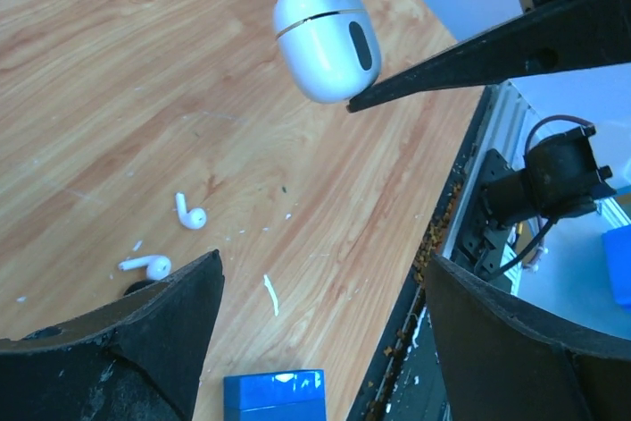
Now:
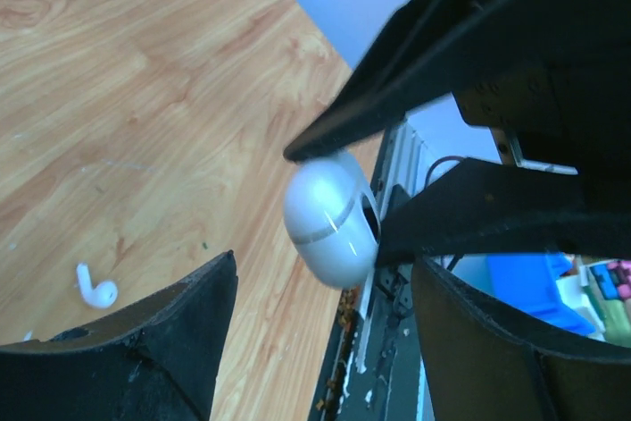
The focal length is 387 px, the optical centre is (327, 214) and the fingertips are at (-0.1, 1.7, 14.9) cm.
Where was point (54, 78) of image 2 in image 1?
[166, 42]
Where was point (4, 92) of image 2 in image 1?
[129, 54]
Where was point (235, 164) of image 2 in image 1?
[317, 119]
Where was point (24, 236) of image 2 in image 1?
[139, 166]
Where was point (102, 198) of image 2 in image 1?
[198, 142]
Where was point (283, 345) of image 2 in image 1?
[352, 288]
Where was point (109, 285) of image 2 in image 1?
[199, 212]
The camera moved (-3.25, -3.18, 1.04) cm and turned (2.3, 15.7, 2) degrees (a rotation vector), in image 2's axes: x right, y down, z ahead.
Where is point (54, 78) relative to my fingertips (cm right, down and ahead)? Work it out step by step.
Match in image 1: (166, 42)
Lens distortion: small
Without the rotation = (166, 42) rotated by (-2.3, -15.7, -2) degrees = (19, 41)
Parallax in y = 41 - 78 = -37 px
Pixels from centre = 41 - 214 = -173 px
Depth = (focal length * move down - pixels from centre * move ahead) / parallax = (387 * (-3.18) - (-173) * 1.04) / (-37) = (-1230.66 - (-179.92)) / (-37) = -1050.74 / (-37) = 28.4 cm
Right of the camera ≈ -20.3 cm
Down from the camera ≈ -10.1 cm
Offset = (right, down, depth) - fingertips = (-20.3, -10.1, 28.4) - (-0.1, 1.7, 14.9) = (-20.2, -11.8, 13.5) cm
Between the fingers? no
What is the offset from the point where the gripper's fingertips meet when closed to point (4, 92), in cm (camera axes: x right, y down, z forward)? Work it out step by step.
Match in image 1: (129, 54)
Lens distortion: small
Without the rotation = (129, 54) rotated by (-2.3, -15.7, -2) degrees = (-33, 51)
Parallax in y = 51 - 92 = -41 px
Pixels from centre = 51 - 214 = -163 px
Depth = (focal length * move down - pixels from centre * move ahead) / parallax = (387 * (-3.18) - (-163) * 1.04) / (-41) = (-1230.66 - (-169.52)) / (-41) = -1061.14 / (-41) = 25.9 cm
Right of the camera ≈ -22.0 cm
Down from the camera ≈ -8.3 cm
Offset = (right, down, depth) - fingertips = (-22.0, -8.3, 25.9) - (-0.1, 1.7, 14.9) = (-21.9, -10.0, 11.0) cm
Between the fingers? no
